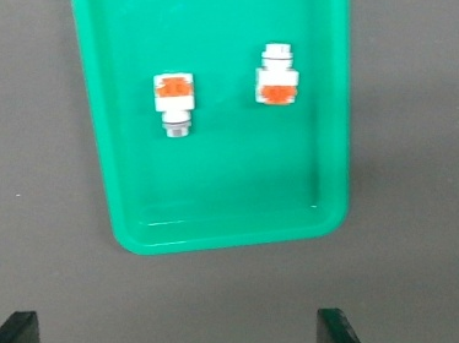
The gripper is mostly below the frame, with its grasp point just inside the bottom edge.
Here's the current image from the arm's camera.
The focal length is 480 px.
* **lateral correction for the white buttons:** left
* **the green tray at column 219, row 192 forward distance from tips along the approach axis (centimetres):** 39
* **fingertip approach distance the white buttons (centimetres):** 33
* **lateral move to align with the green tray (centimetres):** 2 to the right
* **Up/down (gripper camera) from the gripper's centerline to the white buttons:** up
